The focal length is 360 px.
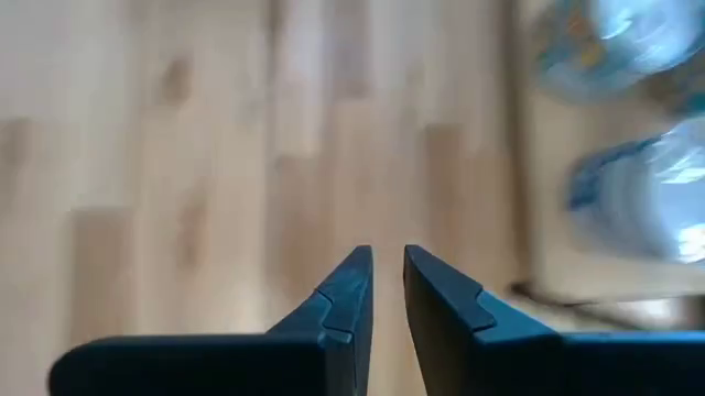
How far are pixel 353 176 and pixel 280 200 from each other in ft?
0.20

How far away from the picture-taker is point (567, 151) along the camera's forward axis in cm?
28.4

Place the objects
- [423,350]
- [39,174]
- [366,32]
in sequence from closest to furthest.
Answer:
[423,350]
[39,174]
[366,32]

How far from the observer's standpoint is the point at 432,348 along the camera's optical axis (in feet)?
0.26

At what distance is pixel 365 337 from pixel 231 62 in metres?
0.27

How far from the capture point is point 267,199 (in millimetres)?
277

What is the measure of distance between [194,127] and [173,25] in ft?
0.26

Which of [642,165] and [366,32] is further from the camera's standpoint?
[366,32]

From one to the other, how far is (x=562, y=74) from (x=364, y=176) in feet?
0.55

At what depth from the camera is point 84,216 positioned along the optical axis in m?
0.25

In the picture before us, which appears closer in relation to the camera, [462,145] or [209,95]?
[209,95]

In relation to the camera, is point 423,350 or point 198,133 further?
point 198,133

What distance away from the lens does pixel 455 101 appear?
317 mm

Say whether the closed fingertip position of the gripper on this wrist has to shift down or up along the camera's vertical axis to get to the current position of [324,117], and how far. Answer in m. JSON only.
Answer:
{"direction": "up", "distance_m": 0.085}

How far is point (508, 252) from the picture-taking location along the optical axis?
12.43 inches

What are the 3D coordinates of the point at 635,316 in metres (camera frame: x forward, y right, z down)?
(0.311, 0.240, 0.103)

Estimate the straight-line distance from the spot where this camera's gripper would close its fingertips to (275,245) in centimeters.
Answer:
18.3

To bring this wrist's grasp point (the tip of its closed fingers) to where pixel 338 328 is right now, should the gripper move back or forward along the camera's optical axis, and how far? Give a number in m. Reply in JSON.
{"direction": "back", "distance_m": 0.050}

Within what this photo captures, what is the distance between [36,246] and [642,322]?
0.48 m

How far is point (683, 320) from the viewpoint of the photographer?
326 millimetres

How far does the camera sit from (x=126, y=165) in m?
0.26

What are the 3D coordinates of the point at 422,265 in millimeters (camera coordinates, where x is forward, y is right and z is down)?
(88, 15, 16)

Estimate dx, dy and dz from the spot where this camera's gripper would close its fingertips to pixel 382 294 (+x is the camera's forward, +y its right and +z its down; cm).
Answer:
(18.1, 0.8, 5.8)

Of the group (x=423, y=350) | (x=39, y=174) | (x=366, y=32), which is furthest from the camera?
(x=366, y=32)

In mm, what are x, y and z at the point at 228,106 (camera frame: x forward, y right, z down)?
(276, -102, -72)

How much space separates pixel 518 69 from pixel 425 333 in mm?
265

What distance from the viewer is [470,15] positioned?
327 millimetres
